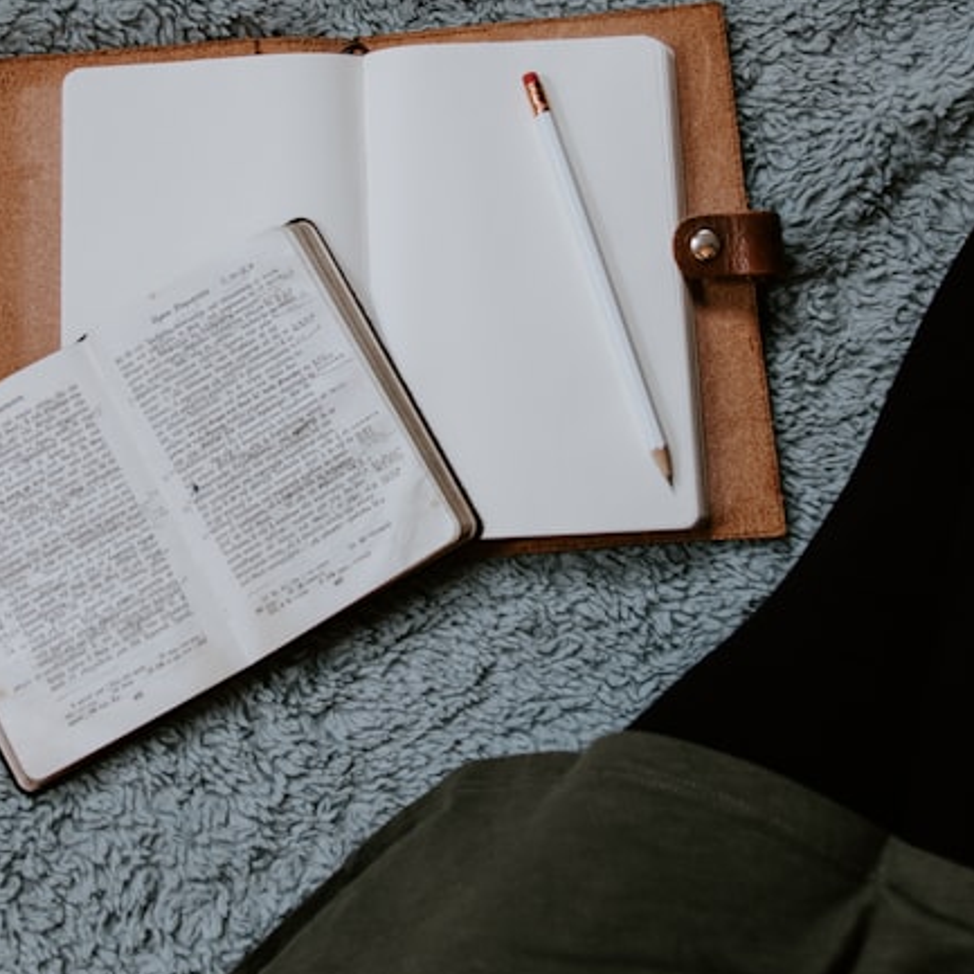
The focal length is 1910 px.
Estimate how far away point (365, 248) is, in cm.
81.2
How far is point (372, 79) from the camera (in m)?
0.825
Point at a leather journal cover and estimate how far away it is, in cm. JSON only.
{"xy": [705, 235], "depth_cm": 79.7}
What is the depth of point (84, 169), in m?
0.815
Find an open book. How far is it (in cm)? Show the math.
Position in the image: (430, 241)
Edge pixels: (75, 70), (696, 372)
Apparent span = √((696 - 75)² + (372 - 70)²) = 691 px
Actual span ≈ 29.2 cm
Distance = focal length · actual span / apparent span = 1910 · 29.2 / 691 = 80.7 cm
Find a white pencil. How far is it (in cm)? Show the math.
Position in the image: (597, 280)
Edge pixels: (529, 73), (669, 482)
Apparent span = √((669 - 529)² + (482 - 73)²) = 432 px
Actual span ≈ 18.0 cm
Distance = focal length · actual span / apparent span = 1910 · 18.0 / 432 = 79.6 cm
